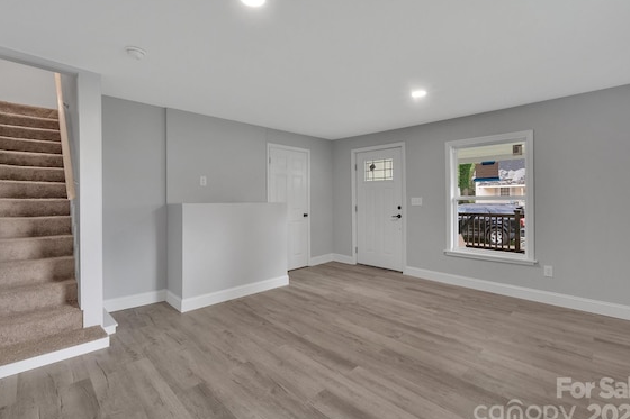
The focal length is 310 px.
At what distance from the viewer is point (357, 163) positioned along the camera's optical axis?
5633mm

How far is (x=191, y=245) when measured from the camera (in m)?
3.48

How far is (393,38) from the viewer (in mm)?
2177

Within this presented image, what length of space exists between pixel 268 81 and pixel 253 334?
7.84 ft

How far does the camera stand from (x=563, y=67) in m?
2.67

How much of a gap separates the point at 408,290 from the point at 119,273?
3.51 m

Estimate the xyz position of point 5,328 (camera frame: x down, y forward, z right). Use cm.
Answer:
(92, 237, -239)

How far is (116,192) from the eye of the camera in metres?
3.38

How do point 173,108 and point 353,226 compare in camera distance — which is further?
point 353,226

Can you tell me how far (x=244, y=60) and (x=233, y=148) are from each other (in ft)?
6.64

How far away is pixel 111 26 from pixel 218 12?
76cm

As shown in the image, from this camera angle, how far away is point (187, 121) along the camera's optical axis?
3.92m

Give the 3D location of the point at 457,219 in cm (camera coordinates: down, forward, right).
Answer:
(14, 445, 204)

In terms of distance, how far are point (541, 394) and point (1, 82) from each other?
7776mm

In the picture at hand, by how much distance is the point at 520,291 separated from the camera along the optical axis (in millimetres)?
3786

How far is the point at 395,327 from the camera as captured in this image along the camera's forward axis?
2972 millimetres

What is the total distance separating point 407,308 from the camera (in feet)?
11.4

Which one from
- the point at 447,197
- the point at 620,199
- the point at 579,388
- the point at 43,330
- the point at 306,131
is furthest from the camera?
the point at 306,131

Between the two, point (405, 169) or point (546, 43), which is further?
point (405, 169)

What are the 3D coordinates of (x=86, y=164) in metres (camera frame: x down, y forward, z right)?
(-0.39, 2.62, -1.96)

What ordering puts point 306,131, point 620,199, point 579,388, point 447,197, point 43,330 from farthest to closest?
point 306,131 > point 447,197 > point 620,199 > point 43,330 > point 579,388

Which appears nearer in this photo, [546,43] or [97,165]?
[546,43]

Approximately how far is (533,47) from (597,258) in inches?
94.7
